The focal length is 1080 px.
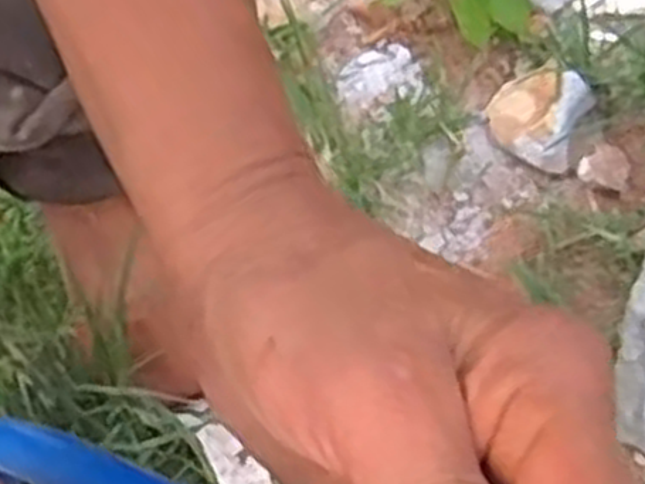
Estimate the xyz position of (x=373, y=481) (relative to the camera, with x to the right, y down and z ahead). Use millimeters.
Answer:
(10, 47, 206)

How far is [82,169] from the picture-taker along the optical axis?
631 mm

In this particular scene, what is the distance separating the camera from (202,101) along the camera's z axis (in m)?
0.259

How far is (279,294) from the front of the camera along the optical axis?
0.225 metres

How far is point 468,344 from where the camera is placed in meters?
0.216

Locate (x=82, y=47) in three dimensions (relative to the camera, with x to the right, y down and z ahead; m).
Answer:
(-0.056, -0.045, 0.272)

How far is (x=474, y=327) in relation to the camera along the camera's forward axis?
0.216 m

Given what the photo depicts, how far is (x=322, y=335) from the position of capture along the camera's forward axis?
213 mm

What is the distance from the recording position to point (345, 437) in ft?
0.684

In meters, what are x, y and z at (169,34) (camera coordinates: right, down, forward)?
(-0.034, -0.047, 0.263)

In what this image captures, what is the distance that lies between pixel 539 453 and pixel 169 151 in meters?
0.113

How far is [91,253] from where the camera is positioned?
2.210ft

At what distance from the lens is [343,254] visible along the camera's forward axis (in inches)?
9.04
